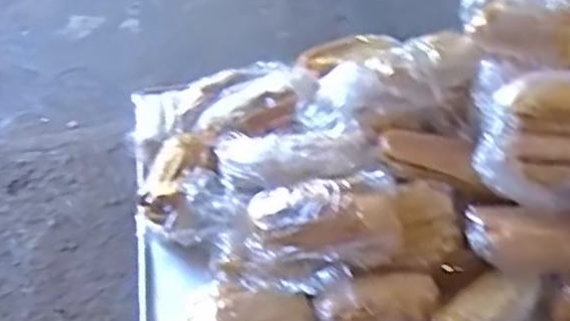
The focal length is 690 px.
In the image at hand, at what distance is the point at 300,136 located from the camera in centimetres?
46.2

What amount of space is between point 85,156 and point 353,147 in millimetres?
1365

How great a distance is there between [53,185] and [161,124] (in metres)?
1.166

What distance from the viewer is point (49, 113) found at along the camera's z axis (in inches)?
79.40

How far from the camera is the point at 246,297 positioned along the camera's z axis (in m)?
0.426

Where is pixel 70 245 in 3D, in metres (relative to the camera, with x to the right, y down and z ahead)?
(-0.478, 0.190, 1.492)

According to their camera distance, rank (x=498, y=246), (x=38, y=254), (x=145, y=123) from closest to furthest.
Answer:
(x=498, y=246) < (x=145, y=123) < (x=38, y=254)

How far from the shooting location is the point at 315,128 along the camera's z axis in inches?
18.34

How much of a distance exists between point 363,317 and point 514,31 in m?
0.216

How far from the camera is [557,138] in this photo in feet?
1.360

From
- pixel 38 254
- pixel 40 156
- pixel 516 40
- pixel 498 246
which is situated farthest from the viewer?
pixel 40 156

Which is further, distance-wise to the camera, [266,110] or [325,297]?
[266,110]

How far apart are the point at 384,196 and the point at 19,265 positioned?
47.36 inches

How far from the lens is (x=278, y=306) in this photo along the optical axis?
0.428 metres

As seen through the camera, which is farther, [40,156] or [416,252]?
[40,156]

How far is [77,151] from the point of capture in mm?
1719

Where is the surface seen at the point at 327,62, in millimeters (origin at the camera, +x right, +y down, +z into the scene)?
(31, -72, 514)

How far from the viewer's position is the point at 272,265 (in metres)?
0.430

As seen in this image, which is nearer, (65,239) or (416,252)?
(416,252)

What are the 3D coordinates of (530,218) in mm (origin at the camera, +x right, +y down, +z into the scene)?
(147, 35, 425)

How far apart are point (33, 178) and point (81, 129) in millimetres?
256

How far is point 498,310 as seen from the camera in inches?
16.28

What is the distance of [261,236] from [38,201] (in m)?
1.299
